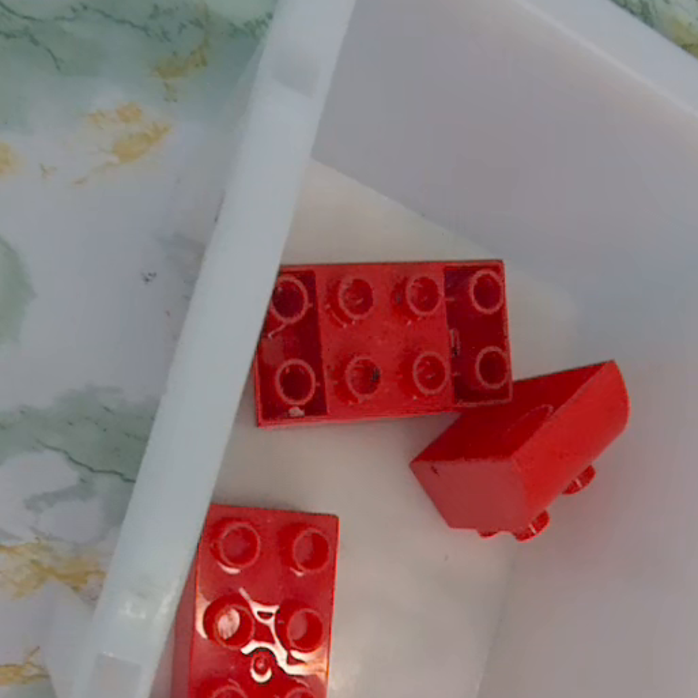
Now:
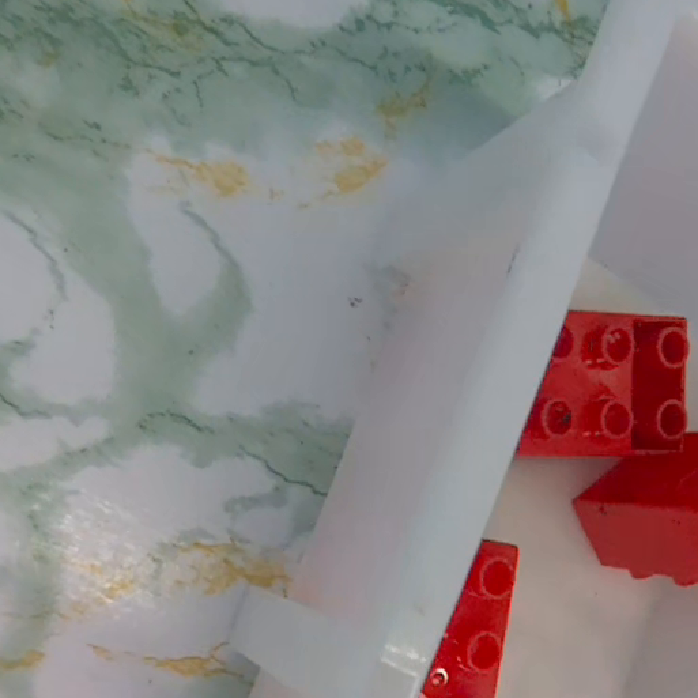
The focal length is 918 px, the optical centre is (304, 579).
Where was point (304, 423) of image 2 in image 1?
[104, 409]
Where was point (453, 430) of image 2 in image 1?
[167, 398]
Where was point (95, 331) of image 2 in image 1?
out of view
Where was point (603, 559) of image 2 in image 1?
[449, 522]
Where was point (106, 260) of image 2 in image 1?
out of view
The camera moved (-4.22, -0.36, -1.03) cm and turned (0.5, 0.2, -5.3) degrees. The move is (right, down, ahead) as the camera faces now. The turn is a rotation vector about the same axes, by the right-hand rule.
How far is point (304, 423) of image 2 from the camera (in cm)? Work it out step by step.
Same point in image 1: (104, 409)
Lens distortion: small, but non-square pixels can throw off triangulation
Depth: about 21.7 cm
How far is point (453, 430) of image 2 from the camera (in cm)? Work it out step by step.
Same point in image 1: (167, 398)
Lens distortion: small, but non-square pixels can throw off triangulation
Depth: about 14.6 cm
